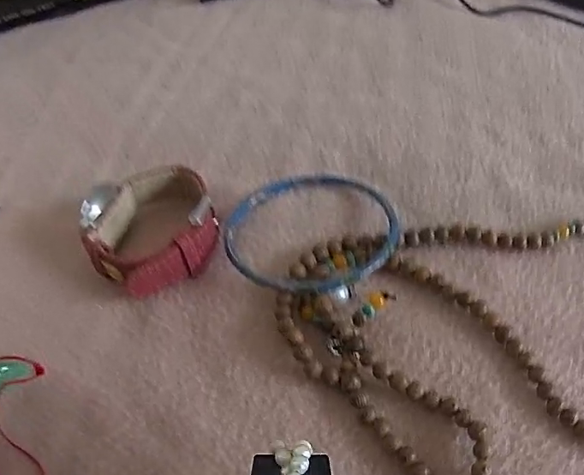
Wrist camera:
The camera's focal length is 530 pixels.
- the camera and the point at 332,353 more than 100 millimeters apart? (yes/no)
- yes
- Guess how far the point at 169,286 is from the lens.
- about 207 millimeters
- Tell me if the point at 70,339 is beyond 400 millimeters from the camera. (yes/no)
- no
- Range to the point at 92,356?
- about 190 millimeters
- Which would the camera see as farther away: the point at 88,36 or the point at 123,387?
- the point at 88,36
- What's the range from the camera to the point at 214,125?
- about 276 millimeters
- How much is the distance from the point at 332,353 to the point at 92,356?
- about 93 millimeters
